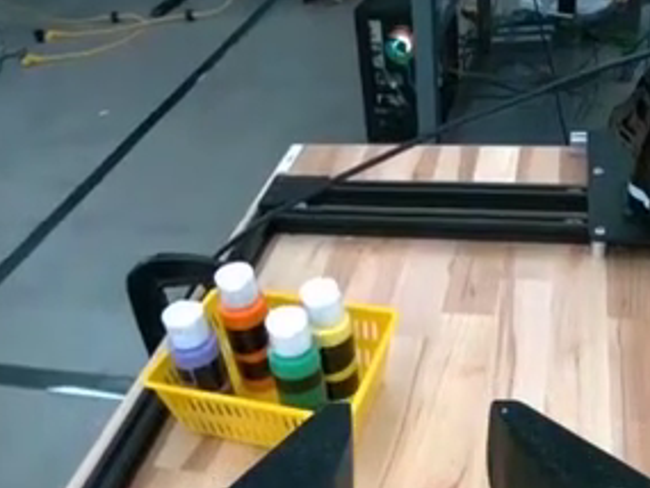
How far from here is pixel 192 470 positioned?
505mm

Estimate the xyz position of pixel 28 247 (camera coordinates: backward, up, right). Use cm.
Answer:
(-251.9, -1.6, -98.4)

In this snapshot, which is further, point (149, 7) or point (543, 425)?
point (149, 7)

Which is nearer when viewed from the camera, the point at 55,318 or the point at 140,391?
the point at 140,391

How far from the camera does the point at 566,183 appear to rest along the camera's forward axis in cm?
71.3

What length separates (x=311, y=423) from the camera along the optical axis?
0.312ft

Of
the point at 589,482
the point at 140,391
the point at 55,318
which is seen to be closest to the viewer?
the point at 589,482

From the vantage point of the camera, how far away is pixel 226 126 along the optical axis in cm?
313.0

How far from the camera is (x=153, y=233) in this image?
8.146 ft

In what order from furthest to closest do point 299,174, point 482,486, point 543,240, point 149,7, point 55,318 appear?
1. point 149,7
2. point 55,318
3. point 299,174
4. point 543,240
5. point 482,486

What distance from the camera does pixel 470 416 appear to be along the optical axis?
51.0 cm

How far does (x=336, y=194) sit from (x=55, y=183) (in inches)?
94.09

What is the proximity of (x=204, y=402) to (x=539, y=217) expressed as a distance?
0.36m

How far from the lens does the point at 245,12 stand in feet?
14.45

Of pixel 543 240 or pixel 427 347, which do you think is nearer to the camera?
pixel 427 347

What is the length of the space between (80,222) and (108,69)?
5.052 feet

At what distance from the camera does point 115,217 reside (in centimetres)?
261.0

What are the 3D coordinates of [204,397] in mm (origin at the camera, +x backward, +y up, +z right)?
(-484, -102, -79)

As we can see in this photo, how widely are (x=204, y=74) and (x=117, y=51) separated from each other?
0.74 metres

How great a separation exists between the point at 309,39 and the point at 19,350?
238.5cm

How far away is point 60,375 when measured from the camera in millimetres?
1938

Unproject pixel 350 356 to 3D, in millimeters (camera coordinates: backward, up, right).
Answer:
(-505, -78, 18)

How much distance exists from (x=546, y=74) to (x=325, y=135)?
85.0 centimetres
